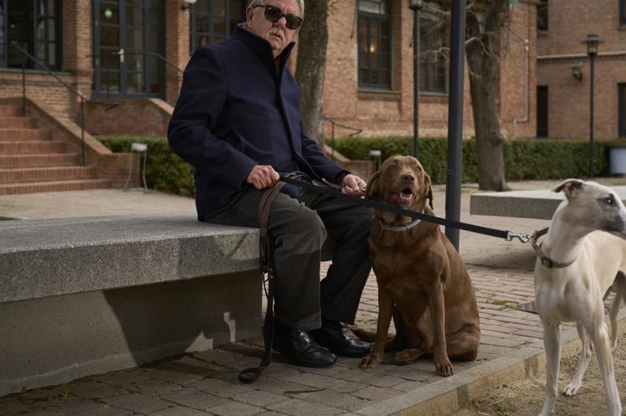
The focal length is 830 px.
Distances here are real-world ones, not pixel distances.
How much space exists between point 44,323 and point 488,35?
14.3 meters

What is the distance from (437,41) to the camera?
2719cm

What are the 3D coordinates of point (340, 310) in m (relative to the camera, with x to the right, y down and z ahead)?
(0.16, 0.57, 4.60)

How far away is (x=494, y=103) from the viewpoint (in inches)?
691

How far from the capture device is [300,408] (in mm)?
3670

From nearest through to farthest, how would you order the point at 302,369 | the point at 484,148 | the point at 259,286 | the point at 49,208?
the point at 302,369
the point at 259,286
the point at 49,208
the point at 484,148

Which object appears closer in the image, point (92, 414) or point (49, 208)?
point (92, 414)

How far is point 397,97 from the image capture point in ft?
83.1

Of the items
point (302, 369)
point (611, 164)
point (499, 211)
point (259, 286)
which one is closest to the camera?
point (302, 369)

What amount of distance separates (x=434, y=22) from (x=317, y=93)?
14371 millimetres

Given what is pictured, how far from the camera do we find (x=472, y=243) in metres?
10.1

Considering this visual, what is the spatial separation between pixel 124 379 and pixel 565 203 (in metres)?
2.31

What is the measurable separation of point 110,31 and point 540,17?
22254 mm

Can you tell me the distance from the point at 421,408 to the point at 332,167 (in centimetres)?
166

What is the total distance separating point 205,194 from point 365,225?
2.93ft

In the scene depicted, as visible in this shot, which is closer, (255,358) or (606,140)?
(255,358)

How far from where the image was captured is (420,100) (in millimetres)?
26175

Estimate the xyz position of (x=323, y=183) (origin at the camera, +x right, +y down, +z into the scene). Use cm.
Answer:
(6, -14, 467)

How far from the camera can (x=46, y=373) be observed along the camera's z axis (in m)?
4.05

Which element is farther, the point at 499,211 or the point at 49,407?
the point at 499,211

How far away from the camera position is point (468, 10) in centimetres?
1700

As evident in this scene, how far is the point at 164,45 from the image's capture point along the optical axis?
19.7 meters

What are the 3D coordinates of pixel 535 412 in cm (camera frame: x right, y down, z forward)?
(107, 98, 399)
